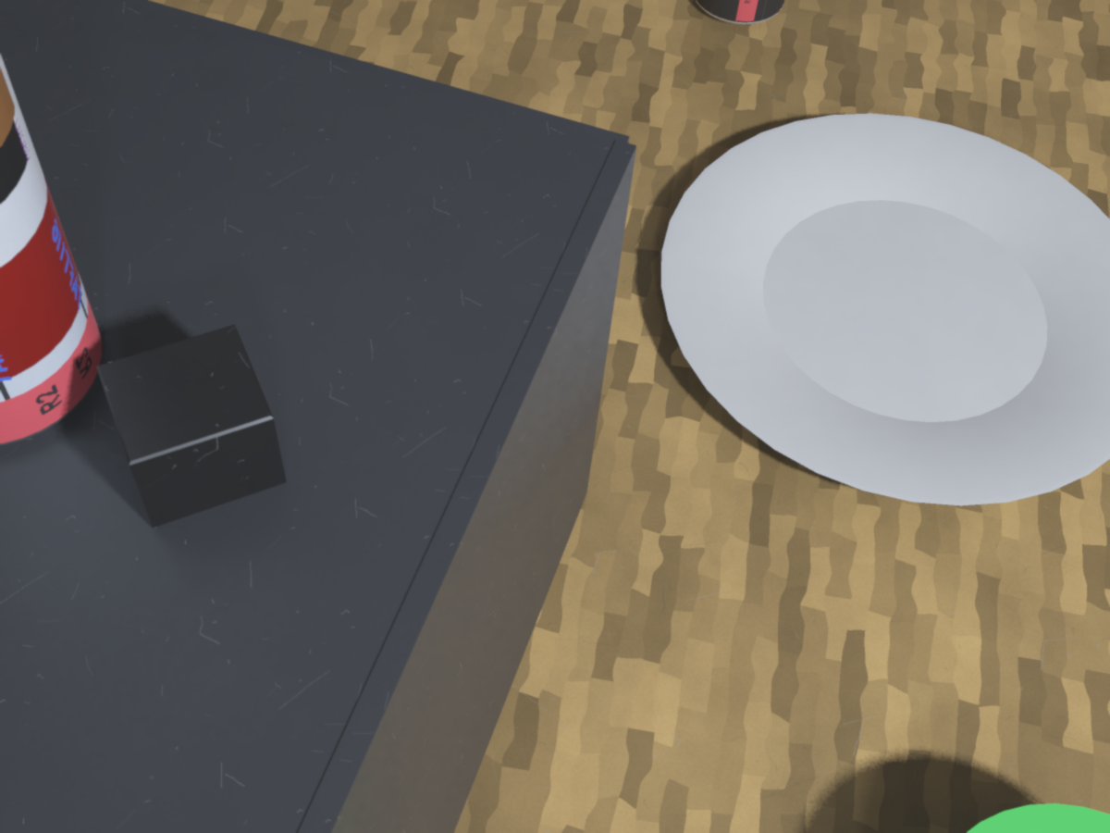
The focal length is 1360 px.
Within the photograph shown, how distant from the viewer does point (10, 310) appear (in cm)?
30.6

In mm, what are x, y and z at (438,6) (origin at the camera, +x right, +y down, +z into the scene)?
(-65, -230, 759)

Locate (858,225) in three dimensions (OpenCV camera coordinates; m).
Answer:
(0.151, -0.095, 0.676)

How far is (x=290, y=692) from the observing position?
310 millimetres

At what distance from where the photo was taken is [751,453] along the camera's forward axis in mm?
599

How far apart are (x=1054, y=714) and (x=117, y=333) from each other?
0.39 meters

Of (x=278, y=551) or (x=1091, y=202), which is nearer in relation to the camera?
(x=278, y=551)

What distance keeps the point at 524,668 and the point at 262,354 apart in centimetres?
21.8

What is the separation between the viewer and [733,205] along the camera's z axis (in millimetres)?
668

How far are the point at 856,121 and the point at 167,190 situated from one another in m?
0.42

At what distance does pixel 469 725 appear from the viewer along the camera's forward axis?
450mm

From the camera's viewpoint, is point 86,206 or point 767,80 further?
point 767,80

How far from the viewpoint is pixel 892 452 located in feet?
1.94

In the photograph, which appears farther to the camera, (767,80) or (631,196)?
(767,80)

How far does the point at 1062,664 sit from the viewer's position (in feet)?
1.80

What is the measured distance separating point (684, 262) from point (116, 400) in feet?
1.22

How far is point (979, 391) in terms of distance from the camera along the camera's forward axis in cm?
62.1
